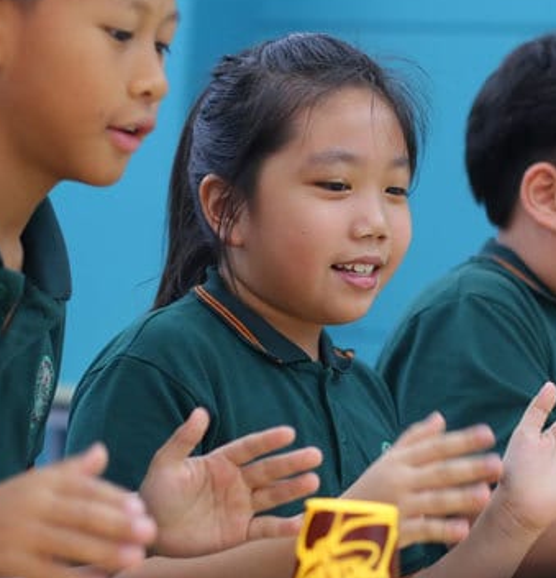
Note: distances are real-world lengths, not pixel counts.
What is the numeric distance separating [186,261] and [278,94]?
25 cm

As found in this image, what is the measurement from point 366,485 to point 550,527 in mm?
544

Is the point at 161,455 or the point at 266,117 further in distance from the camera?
the point at 266,117

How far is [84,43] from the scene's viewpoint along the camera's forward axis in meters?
1.50

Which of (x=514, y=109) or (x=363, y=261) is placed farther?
(x=514, y=109)

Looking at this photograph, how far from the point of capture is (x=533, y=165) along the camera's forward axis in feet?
7.60

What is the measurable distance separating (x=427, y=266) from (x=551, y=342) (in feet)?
7.37

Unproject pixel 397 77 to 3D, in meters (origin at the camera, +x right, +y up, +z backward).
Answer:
(0.14, 0.25, -2.03)

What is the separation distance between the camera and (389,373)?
2.15 metres

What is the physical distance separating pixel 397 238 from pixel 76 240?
2.84 metres

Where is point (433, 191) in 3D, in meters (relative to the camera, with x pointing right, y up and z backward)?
(0.41, 0.26, -4.46)

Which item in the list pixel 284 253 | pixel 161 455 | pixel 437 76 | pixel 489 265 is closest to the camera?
pixel 161 455

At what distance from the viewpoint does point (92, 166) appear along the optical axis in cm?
154

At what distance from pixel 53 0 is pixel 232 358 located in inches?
18.3

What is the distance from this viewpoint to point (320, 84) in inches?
75.5

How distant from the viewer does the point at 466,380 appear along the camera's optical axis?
2.03 meters

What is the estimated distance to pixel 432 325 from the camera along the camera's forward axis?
2099 mm

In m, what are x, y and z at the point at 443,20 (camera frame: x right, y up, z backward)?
(0.44, 0.71, -4.50)

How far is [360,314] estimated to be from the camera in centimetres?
191

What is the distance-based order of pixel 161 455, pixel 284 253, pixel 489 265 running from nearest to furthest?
pixel 161 455 < pixel 284 253 < pixel 489 265

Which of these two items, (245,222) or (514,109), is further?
(514,109)

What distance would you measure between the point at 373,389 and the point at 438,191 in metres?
2.48

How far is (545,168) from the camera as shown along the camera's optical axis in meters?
2.30
